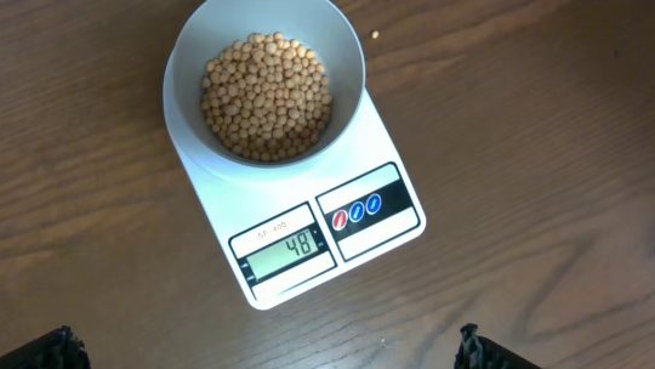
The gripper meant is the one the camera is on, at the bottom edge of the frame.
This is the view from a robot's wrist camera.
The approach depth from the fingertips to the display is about 18.7 centimeters.
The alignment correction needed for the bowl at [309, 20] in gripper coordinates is 2.5 centimeters to the right and 7.6 centimeters up.
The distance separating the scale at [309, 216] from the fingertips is 20.8 centimeters.
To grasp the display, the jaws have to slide right.
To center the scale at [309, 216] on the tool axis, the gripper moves 2.8 centimeters to the right and 5.8 centimeters down.
